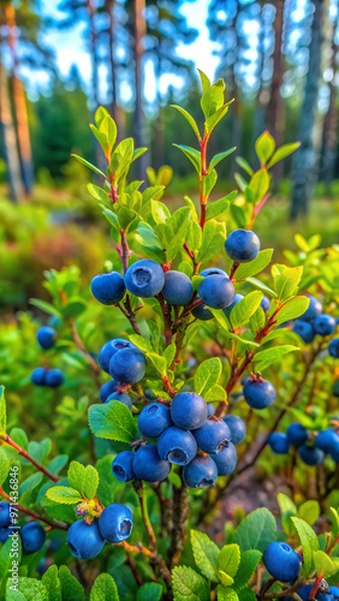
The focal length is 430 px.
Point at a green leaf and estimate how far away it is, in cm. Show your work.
Position in the image: (307, 543)
Opposite edges: (302, 519), (310, 573)
Size in the image = sqrt((310 - 302)^2 + (573 - 519)^2) = 55 px
True size ≈ 1.7 cm
Distance = focal length * true size / size in the image = 430 * 1.7 / 55 = 13.3 cm
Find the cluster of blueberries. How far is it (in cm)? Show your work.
Position in the image: (47, 373)
Opposite edges: (46, 326), (51, 387)
Size in the image = sqrt((51 - 46)^2 + (387 - 326)^2) = 61 px
True size ≈ 3.5 cm
Distance = focal length * true size / size in the image = 430 * 3.5 / 61 = 24.7 cm
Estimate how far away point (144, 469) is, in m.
0.124
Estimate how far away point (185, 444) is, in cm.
11.7
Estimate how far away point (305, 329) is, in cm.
19.7
